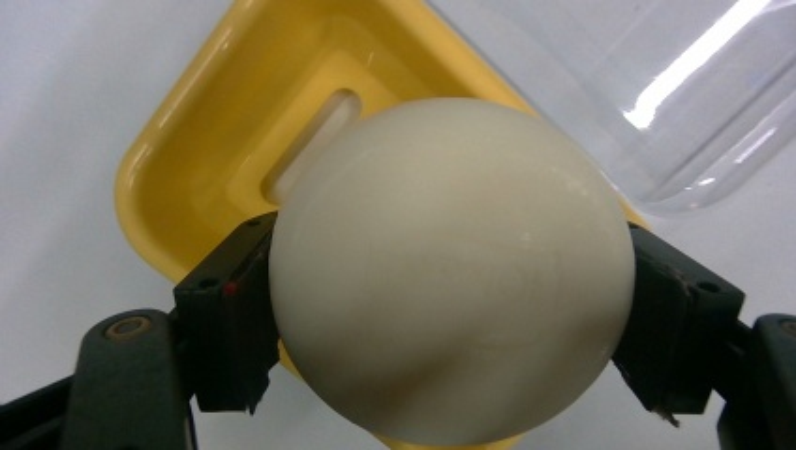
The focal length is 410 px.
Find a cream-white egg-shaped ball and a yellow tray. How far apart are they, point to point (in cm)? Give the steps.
Cream-white egg-shaped ball: pixel (451, 272), depth ≈ 6.5 cm
Yellow tray: pixel (216, 120), depth ≈ 10.8 cm
Difference across the image ≈ 6.7 cm
Depth difference = 10.8 - 6.5 = 4.3 cm
Distance = √(difference across the image² + depth difference²) = √(6.7² + 4.3²) = 8.0 cm
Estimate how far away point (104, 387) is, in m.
0.053
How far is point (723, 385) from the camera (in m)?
0.068
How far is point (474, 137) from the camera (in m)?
0.066
